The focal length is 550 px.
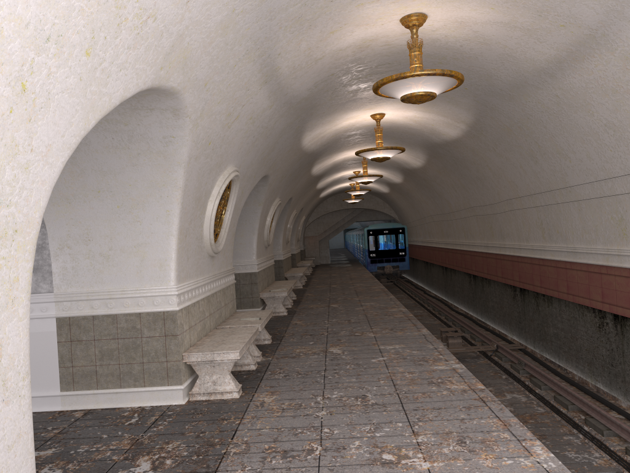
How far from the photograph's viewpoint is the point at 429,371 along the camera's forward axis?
6343 mm

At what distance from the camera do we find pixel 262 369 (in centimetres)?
694

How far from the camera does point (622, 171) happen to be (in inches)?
272

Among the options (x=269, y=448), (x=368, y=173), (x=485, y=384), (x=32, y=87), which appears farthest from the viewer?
(x=368, y=173)

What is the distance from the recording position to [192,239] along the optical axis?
628 cm

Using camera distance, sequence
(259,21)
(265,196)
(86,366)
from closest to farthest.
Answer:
(259,21), (86,366), (265,196)

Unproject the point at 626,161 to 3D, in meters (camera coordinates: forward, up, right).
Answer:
(6.74, 0.93, 3.84)

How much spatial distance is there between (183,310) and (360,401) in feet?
6.94

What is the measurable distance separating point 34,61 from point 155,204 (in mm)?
3080

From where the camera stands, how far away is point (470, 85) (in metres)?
8.28

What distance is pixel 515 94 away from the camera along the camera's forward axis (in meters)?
7.80

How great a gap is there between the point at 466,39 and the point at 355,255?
3497cm

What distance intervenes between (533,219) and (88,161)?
27.0ft

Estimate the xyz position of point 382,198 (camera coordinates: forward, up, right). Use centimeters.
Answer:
(2905, 205, 359)

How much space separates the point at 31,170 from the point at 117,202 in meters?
2.80

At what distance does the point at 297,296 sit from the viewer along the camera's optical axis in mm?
15361

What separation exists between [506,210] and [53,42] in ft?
35.3

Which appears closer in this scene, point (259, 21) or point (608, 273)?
point (259, 21)

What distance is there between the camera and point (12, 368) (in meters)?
2.79

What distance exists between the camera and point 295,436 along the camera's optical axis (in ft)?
14.9

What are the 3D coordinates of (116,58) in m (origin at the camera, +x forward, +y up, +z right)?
(3.20, 1.04, -1.16)

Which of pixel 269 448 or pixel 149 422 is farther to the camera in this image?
pixel 149 422

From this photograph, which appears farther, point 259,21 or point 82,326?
point 82,326
